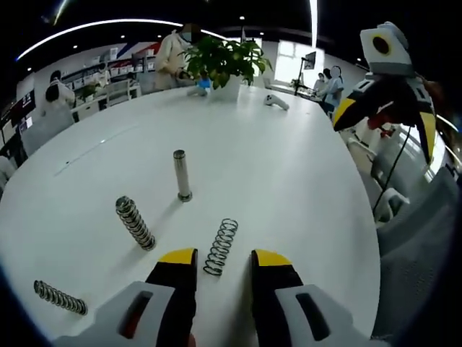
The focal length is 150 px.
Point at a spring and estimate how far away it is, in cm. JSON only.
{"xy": [217, 256], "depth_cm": 11.9}
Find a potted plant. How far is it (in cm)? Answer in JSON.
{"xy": [228, 61], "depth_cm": 48.1}
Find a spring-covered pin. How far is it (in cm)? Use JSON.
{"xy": [127, 211], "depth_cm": 8.4}
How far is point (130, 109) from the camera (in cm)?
53.5
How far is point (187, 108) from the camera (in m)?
0.494
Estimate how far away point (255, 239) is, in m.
0.134
